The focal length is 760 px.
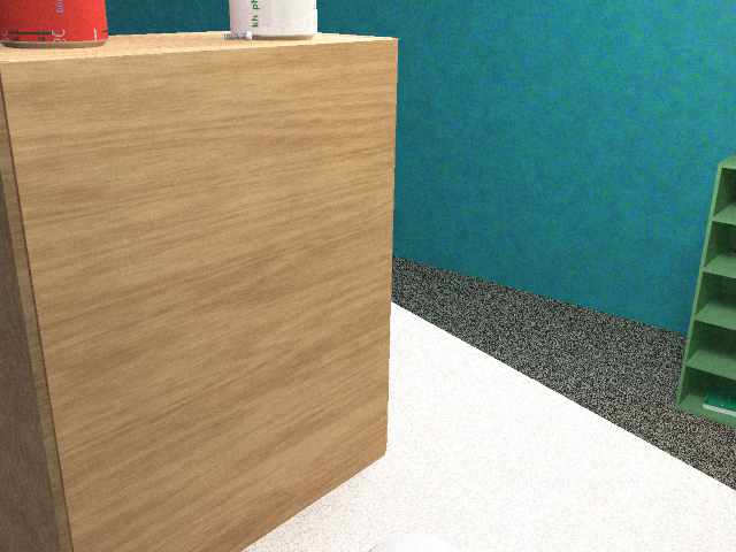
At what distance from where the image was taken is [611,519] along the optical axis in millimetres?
732

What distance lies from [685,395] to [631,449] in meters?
1.559

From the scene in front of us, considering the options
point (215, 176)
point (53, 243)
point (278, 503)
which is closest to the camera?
point (53, 243)

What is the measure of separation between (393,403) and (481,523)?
0.775ft

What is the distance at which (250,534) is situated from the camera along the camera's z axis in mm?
687

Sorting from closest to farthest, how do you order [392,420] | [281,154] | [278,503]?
[281,154]
[278,503]
[392,420]

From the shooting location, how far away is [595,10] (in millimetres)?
2594

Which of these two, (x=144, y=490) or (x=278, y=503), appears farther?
(x=278, y=503)

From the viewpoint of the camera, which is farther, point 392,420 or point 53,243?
point 392,420

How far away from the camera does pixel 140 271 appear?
52.8cm

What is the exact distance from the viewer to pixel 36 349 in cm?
48.6

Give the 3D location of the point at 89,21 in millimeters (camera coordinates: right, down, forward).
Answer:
(-193, -176, 524)

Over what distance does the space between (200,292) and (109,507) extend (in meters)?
0.171

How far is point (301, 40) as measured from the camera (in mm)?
635

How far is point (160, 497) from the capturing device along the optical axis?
1.946ft

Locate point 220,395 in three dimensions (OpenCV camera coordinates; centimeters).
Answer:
(-12.0, 9.7, 61.6)

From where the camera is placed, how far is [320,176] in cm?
64.3

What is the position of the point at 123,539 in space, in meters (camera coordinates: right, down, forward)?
(-0.185, 0.200, 0.575)

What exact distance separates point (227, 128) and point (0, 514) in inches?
14.16

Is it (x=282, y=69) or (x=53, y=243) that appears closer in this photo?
(x=53, y=243)

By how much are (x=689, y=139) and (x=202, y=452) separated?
7.620 feet

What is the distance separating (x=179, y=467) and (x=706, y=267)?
71.63 inches

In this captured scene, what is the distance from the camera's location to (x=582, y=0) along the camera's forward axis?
8.567 feet
